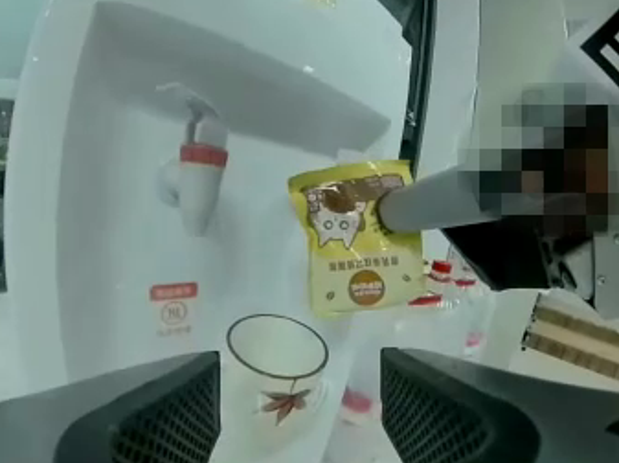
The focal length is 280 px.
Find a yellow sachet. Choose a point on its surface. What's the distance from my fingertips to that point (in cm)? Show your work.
Where the fingertips would meet: pixel (323, 346), depth ≈ 11.0 cm
Yellow sachet: pixel (362, 267), depth ≈ 16.6 cm
Forward = object depth - fingertip depth = 16.6 - 11.0 = 5.6 cm
Right of the fingertips ≈ 2.8 cm
Down from the fingertips ≈ -2.4 cm
Total distance = √(forward² + right² + down²) = √(5.6² + 2.8² + (-2.4)²) = 6.7 cm
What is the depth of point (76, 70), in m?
0.10
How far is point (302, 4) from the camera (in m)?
0.16
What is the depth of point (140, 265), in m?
0.17
